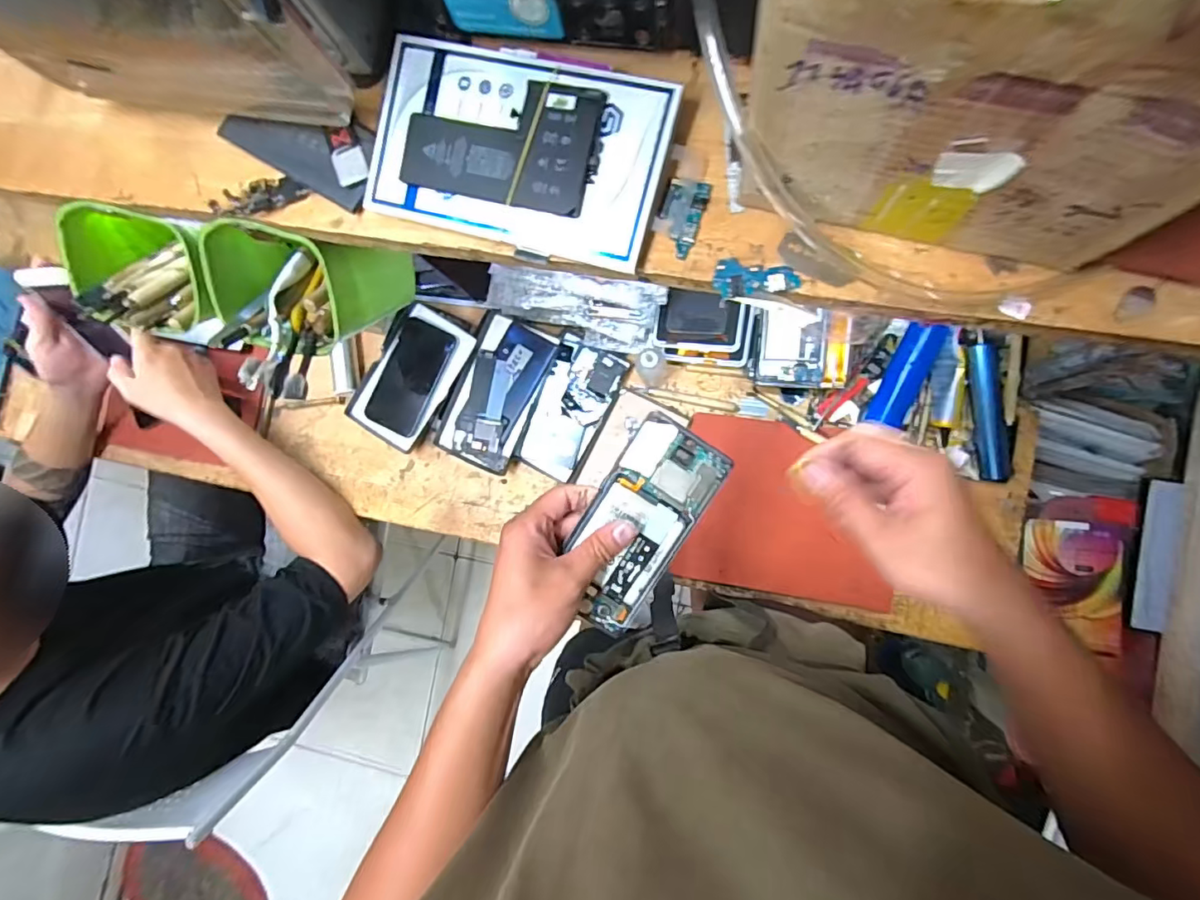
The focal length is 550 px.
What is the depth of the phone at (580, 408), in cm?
69.3
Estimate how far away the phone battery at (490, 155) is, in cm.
29.7
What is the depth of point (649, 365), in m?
0.63
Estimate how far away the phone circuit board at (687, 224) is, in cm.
29.8
